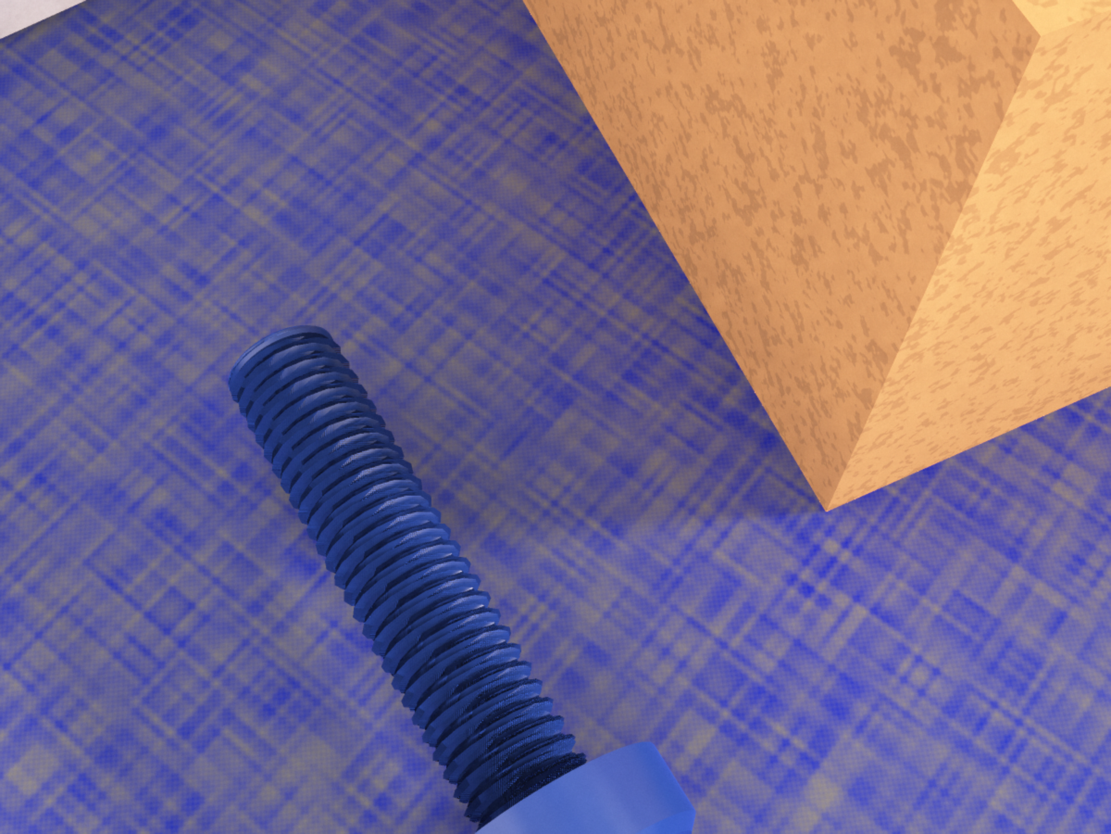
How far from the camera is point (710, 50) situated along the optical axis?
218 millimetres

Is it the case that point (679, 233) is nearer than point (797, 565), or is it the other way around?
point (797, 565)

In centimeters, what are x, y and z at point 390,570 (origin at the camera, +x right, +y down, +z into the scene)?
(-2.5, 2.3, 21.3)

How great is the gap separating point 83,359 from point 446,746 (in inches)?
4.19

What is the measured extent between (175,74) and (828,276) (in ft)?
0.498

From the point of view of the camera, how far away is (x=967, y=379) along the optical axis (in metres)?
0.220

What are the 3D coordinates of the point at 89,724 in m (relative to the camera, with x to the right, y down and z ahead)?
(-0.076, 0.050, 0.230)

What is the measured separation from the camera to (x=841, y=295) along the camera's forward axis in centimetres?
20.8

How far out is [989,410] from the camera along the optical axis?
23.9 centimetres

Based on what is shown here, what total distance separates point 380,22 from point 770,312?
11.5cm

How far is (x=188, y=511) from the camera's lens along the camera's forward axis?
0.247 m

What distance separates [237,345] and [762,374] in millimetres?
96

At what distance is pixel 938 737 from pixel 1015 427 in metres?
0.060

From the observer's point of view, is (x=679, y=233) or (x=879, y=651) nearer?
(x=879, y=651)

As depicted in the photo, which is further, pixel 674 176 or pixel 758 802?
pixel 674 176

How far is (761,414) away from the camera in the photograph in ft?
0.840

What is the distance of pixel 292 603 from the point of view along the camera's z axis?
0.785 feet

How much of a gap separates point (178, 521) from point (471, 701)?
0.234 feet

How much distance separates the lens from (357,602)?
215 millimetres

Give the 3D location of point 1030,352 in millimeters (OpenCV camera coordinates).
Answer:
(75, -10, 223)

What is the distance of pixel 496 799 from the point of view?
200 mm
